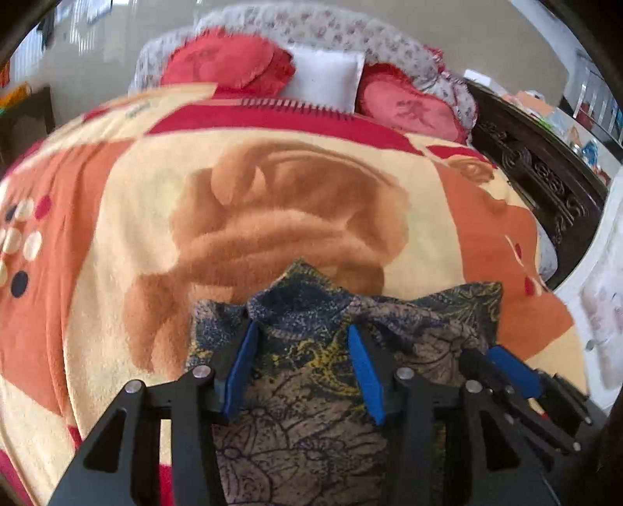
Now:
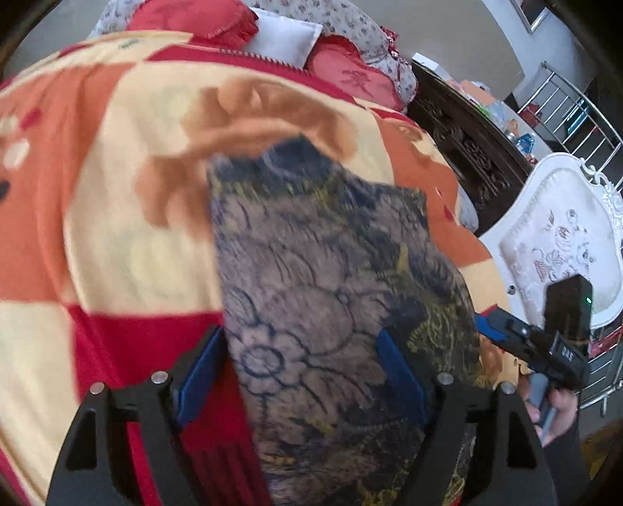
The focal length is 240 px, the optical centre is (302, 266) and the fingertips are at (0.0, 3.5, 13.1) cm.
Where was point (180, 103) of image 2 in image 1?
[168, 196]
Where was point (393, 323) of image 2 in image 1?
out of view
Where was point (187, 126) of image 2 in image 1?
[175, 229]
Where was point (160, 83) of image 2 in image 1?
[151, 168]
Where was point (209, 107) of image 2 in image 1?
[200, 199]
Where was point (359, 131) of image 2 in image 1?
[413, 198]
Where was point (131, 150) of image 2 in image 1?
[120, 263]
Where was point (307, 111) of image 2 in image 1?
[334, 188]
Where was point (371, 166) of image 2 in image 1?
[427, 256]
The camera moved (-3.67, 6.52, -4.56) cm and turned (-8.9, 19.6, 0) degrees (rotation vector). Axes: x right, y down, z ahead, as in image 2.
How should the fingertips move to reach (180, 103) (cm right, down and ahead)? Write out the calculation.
Same point in image 1: (168, 196)
Lens distortion: too large to triangulate
Estimated depth ≈ 14.4 cm
Right of the camera ≈ -10.1 cm
Down from the camera ≈ -13.4 cm
Offset = (right, down, depth) - fingertips = (-10.1, -13.4, 14.4) - (0.0, 3.5, 13.1) = (-10.1, -16.9, 1.3) cm
Between the fingers? no
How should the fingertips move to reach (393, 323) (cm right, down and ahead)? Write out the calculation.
Same point in image 1: out of view, so can't triangulate
Estimated depth ≈ 12.2 cm
Right of the camera ≈ 5.0 cm
Down from the camera ≈ 3.1 cm
Offset = (right, down, depth) - fingertips = (5.0, 3.1, 12.2) - (0.0, 3.5, 13.1) = (5.0, -0.4, -0.9) cm
Between the fingers? maybe
